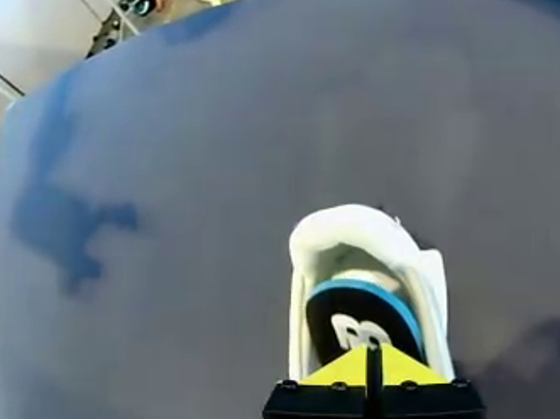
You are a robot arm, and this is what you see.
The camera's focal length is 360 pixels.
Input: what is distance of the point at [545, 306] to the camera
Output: The camera is 0.189m from the point at [545, 306].
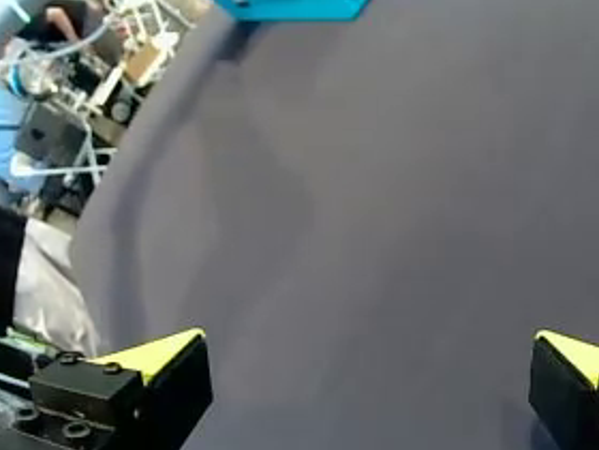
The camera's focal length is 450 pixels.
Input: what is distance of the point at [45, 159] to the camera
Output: The camera is 2.540m from the point at [45, 159].
